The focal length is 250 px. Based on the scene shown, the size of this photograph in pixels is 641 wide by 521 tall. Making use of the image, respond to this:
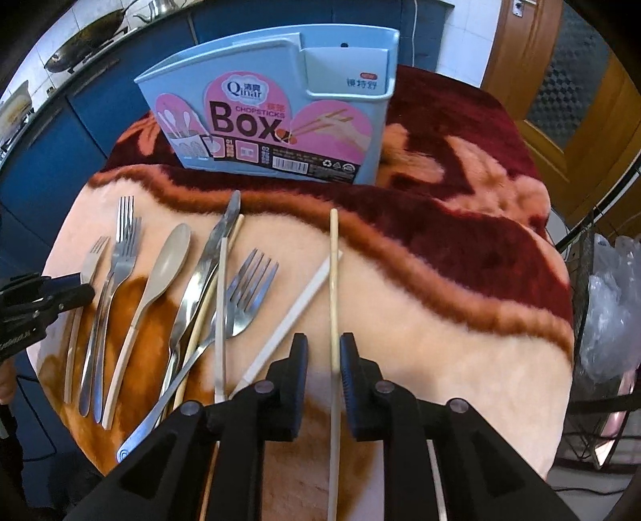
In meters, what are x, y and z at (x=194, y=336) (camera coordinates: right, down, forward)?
(-0.074, 0.034, 0.127)

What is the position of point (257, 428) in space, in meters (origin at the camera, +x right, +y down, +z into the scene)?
(-0.018, 0.044, 0.060)

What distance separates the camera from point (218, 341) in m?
0.119

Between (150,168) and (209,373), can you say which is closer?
(209,373)

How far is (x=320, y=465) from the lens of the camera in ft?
0.328

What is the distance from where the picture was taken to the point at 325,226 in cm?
15.3

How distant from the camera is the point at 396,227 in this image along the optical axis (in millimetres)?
150

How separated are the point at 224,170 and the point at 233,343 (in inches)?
5.54

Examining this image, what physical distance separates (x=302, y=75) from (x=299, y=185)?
0.270ft

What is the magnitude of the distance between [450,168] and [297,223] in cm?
14.7

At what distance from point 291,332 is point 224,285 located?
0.045 metres

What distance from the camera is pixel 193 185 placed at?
7.06 inches

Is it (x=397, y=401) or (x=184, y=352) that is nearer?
(x=397, y=401)

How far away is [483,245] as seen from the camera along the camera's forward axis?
0.142m

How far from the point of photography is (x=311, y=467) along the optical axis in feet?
0.326

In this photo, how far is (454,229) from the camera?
0.147 m

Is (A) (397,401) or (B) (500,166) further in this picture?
(B) (500,166)
